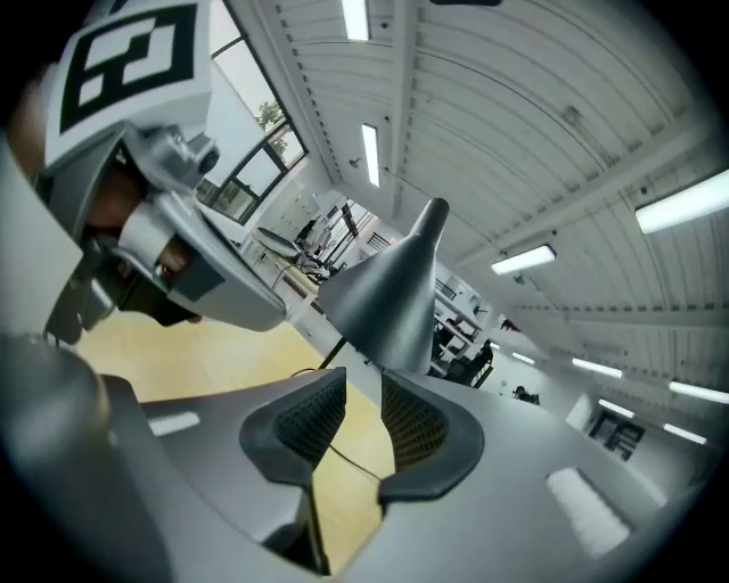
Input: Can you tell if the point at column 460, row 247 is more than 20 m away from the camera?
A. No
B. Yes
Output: A
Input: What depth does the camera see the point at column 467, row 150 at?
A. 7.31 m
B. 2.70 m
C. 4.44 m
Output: C
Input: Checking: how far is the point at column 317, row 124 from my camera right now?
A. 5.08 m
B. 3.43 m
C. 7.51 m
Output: C
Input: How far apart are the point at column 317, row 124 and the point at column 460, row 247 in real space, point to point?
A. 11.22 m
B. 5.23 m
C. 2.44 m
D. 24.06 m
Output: A
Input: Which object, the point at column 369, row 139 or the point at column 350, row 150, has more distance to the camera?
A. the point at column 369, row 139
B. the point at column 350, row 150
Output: B
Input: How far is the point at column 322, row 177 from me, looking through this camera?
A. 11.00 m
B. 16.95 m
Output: A
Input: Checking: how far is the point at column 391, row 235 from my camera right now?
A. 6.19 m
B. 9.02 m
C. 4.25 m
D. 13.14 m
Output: D
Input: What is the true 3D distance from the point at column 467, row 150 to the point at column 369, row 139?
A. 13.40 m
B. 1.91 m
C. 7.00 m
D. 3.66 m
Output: D
